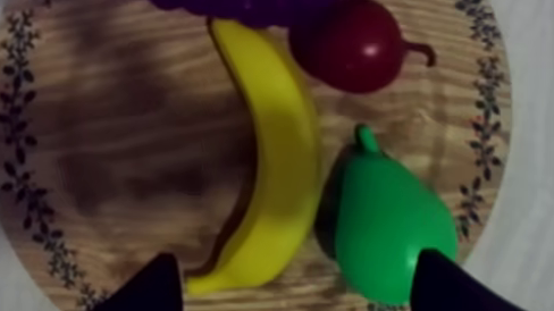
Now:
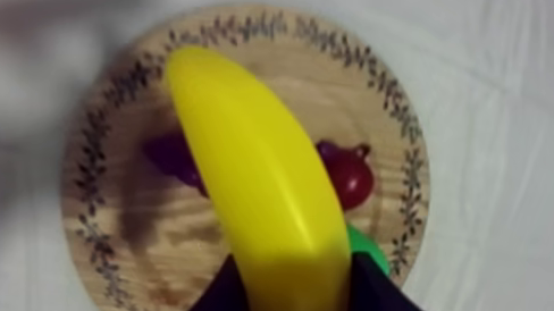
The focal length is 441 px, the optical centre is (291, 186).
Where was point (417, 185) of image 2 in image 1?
[494, 110]
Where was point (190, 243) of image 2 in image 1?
[162, 195]
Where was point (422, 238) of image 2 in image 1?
[500, 185]
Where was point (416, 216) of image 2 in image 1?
[492, 153]
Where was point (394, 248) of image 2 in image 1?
[462, 198]
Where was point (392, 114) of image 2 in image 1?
[458, 5]
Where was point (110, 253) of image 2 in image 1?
[50, 214]
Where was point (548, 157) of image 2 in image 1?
out of view
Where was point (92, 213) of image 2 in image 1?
[21, 160]
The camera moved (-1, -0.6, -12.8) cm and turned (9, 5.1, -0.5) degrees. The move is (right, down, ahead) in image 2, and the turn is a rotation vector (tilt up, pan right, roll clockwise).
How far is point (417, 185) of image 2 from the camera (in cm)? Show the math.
In image 1: (494, 110)
Lens distortion: too large to triangulate
Depth ≈ 40.7 cm
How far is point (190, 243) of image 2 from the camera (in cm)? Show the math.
In image 1: (162, 195)
Lens distortion: small
Without the rotation = (162, 195) rotated by (-9, -5.1, 0.5) degrees = (115, 265)
Disparity in x = 115 − 190 = -75 px
Pixels from centre = 115 − 291 = -176 px
Depth = (focal length × move right − pixels from centre × move ahead) / disparity = (441 × (-1) − (-176) × (-12.8)) / (-75) = (-441 − 2252.8) / (-75) = -2693.8 / (-75) = 35.9 cm
